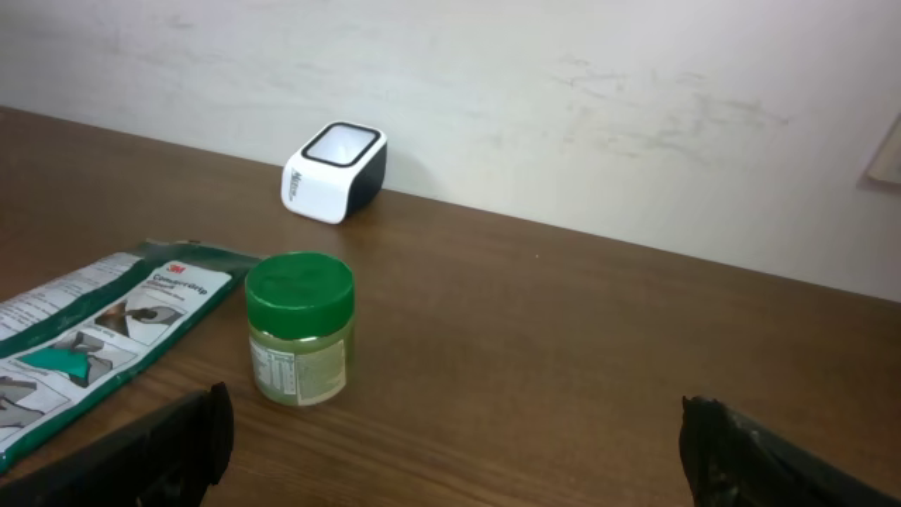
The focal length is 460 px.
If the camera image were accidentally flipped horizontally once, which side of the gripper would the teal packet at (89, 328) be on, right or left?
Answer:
right
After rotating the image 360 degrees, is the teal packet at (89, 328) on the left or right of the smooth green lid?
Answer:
left
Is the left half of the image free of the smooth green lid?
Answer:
no
